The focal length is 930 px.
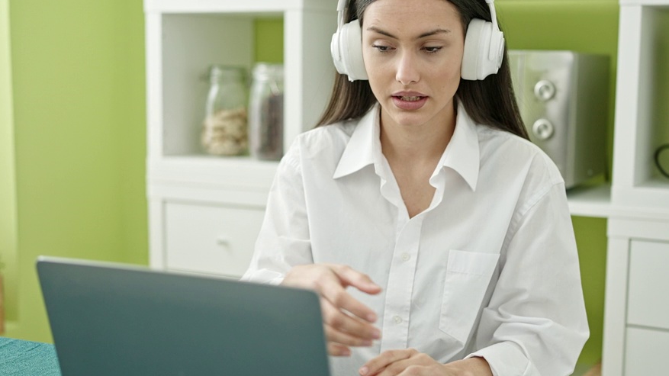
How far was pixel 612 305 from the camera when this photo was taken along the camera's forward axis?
6.93 feet

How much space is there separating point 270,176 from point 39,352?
4.16ft

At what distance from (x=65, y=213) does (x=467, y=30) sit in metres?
1.82

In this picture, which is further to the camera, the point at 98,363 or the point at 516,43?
the point at 516,43

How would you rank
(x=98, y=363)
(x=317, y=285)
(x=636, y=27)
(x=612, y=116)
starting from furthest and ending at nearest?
(x=612, y=116) > (x=636, y=27) > (x=317, y=285) > (x=98, y=363)

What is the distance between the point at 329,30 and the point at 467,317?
4.27 ft

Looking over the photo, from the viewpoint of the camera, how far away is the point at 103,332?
0.90 metres

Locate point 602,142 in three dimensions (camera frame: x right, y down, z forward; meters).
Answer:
(0.70, -0.12, 2.42)

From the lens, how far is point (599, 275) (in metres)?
2.52

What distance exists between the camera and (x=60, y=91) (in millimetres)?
2860

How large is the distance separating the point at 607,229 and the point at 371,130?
0.92 m

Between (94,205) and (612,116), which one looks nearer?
(612,116)

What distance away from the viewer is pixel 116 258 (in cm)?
316

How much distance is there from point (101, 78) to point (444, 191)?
182 cm

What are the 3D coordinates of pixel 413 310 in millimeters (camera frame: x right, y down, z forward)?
(126, 195, 1473)

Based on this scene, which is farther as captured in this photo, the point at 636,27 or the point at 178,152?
the point at 178,152

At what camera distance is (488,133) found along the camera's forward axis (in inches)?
61.7

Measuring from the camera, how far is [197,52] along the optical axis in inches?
110

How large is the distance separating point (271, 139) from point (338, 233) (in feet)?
3.63

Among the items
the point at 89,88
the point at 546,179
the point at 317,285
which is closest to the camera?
the point at 317,285

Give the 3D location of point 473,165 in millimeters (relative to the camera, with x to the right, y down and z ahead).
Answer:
(223, -35, 1489)

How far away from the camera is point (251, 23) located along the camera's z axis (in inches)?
117

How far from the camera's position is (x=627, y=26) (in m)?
2.07
